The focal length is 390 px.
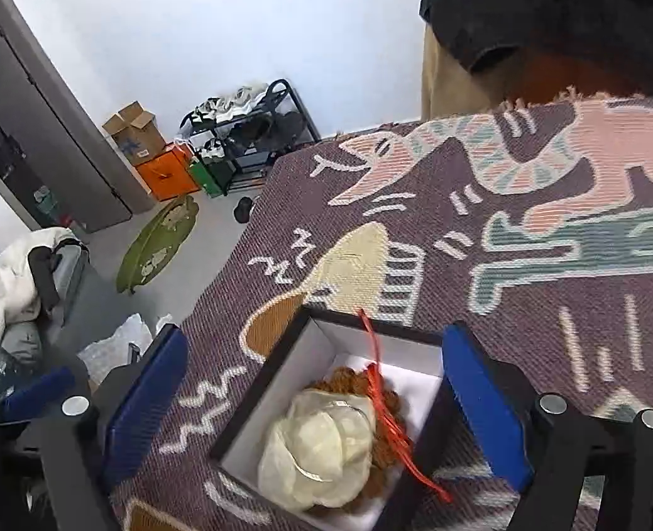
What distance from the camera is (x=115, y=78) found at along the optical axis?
1.953 metres

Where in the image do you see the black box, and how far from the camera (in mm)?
(250, 426), 215 mm

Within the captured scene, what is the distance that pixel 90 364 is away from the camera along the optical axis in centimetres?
112.5

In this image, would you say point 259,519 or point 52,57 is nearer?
point 259,519

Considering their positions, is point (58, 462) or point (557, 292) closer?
point (58, 462)

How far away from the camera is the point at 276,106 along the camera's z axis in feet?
5.638

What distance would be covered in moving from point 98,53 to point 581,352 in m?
2.614

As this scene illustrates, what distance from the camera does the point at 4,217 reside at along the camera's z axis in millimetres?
1645

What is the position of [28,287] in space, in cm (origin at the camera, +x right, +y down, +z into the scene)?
(-113.2, 11.7, 115.7)

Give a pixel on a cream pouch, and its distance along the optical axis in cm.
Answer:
(322, 451), 20.2 cm

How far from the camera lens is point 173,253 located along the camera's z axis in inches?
79.90

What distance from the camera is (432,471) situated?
18.9 cm

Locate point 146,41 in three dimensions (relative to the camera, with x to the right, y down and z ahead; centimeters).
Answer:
(-100.0, -121.7, 170.4)

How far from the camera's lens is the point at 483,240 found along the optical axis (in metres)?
0.289

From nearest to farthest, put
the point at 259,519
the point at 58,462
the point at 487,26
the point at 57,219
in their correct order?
the point at 58,462, the point at 259,519, the point at 487,26, the point at 57,219

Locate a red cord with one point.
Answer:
(376, 387)

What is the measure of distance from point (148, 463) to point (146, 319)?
1.624m

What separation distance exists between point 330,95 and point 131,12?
1.217 metres

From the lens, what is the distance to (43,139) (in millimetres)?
2198

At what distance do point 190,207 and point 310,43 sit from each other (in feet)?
4.202
